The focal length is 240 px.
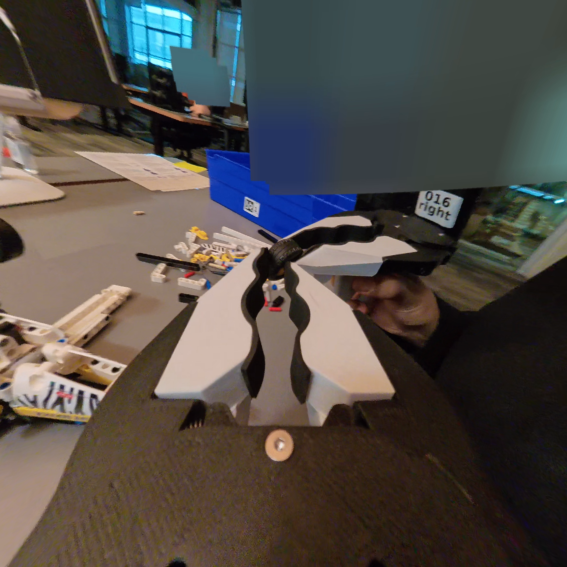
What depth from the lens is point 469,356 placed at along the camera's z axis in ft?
0.681

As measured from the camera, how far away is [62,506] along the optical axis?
0.045 metres

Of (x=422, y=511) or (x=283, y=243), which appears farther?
(x=283, y=243)

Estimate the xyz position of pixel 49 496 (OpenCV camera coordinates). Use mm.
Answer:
(-130, 118, 132)

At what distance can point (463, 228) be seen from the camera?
0.217 meters

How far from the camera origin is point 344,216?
214mm

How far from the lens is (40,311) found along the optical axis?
0.726ft

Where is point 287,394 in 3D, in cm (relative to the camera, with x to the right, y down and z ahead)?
(0.4, 10.1, 21.5)

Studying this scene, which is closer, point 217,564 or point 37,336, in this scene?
point 217,564

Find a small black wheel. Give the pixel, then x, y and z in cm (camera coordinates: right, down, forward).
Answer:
(283, 252), at (0.0, -2.0, 14.9)

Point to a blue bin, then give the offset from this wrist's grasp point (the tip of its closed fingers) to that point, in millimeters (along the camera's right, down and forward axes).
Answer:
(276, 211), offset (-14, -125, 311)

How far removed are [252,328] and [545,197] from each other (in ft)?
18.610

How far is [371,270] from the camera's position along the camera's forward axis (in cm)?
16.7

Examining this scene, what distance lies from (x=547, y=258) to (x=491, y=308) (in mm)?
3929

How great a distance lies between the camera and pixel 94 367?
15.1 cm

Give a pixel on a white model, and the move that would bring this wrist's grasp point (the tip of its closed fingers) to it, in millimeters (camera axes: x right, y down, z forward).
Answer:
(61, 353), offset (-130, 55, -13)

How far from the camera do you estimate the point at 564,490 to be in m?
0.119

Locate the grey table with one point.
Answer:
[76, 245]

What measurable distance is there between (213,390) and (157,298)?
0.792ft

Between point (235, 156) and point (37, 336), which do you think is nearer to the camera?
point (37, 336)
